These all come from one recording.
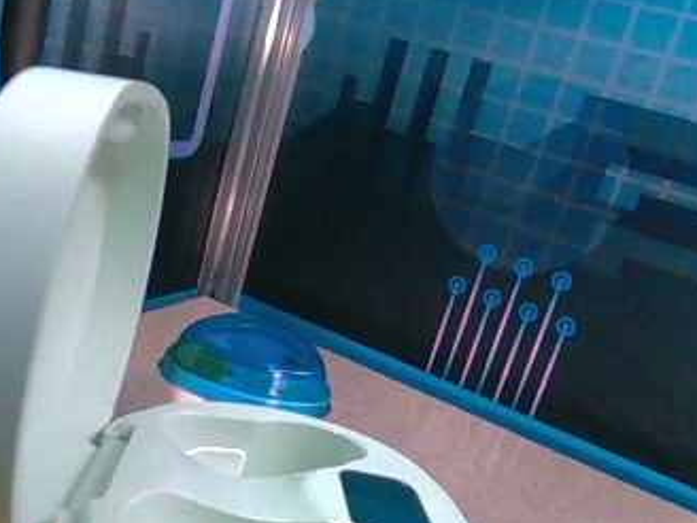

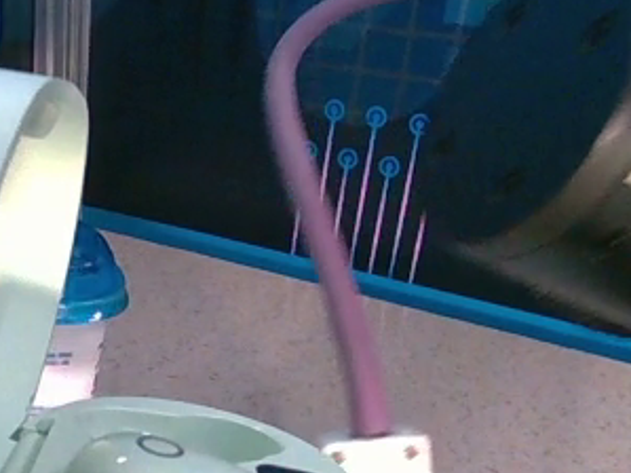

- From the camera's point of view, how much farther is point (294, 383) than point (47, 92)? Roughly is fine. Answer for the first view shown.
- Around 15 inches, I think.
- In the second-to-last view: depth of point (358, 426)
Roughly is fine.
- It's about 26 inches away.
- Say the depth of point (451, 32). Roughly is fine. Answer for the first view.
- I'd say 32 inches.
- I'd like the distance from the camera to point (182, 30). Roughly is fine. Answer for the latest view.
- 30 inches.
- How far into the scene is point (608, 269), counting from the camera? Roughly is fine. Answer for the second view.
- 6 inches or so.
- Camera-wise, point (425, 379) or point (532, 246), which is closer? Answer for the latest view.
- Going with point (532, 246).
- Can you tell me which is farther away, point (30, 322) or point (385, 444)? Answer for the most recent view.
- Point (385, 444), by depth.
